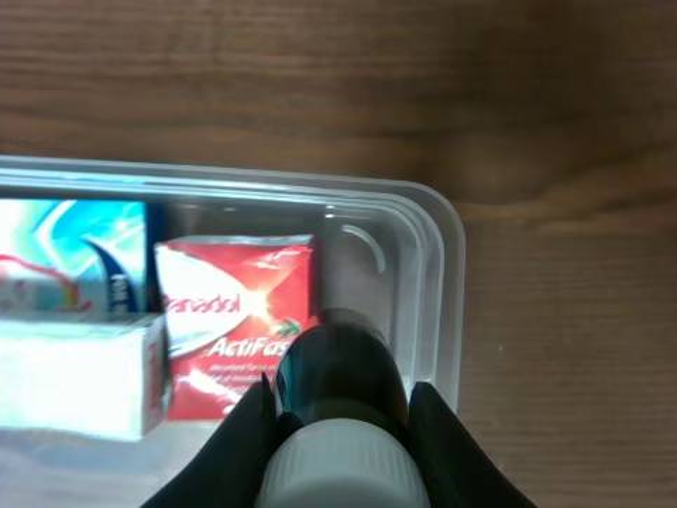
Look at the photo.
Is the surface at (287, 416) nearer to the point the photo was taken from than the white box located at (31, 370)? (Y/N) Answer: Y
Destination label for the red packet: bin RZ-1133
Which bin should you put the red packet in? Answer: The red packet should go in bin RZ-1133.
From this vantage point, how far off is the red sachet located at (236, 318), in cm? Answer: 21.2 cm
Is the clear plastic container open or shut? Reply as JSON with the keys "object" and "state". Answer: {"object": "clear plastic container", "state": "open"}
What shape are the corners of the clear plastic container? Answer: The visible corner of the container is rounded.
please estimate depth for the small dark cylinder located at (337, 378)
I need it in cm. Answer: 9.1 cm
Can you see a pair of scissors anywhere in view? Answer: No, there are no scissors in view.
